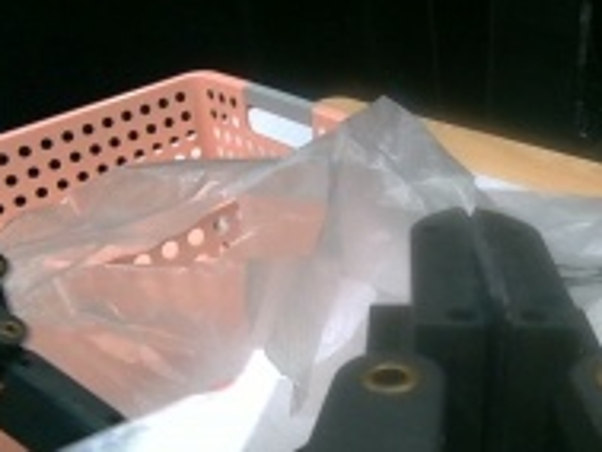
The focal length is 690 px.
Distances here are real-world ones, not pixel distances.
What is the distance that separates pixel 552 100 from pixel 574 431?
1.742 metres

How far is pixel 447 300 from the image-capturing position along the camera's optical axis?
0.271 ft

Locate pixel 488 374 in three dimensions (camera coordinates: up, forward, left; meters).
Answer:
(-0.017, 0.078, -0.022)

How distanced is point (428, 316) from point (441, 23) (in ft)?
5.101

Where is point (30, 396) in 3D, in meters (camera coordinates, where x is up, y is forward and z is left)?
(-0.044, 0.191, 0.069)

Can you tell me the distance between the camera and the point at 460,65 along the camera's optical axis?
60.49 inches

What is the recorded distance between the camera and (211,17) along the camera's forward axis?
1374 millimetres

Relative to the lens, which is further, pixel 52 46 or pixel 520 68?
pixel 520 68

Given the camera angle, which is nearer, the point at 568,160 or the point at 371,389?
the point at 371,389

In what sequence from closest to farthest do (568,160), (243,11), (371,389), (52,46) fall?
(371,389)
(568,160)
(52,46)
(243,11)

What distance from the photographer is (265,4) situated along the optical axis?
1.474m

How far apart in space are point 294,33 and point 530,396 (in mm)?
1536

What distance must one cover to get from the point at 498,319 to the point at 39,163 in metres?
0.483

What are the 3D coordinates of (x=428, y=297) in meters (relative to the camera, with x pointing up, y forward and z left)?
(-0.009, 0.084, -0.016)

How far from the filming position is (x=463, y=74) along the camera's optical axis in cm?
154.2

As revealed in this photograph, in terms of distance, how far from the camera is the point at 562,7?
1575mm

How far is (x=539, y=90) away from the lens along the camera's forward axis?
1.620 m

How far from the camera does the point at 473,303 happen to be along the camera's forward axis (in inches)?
3.20

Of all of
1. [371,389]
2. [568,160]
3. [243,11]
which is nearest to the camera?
[371,389]

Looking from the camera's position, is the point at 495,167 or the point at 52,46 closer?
the point at 495,167

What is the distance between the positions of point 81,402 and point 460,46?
4.776ft

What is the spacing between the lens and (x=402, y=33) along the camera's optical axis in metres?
1.582

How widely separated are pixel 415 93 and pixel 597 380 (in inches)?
64.15
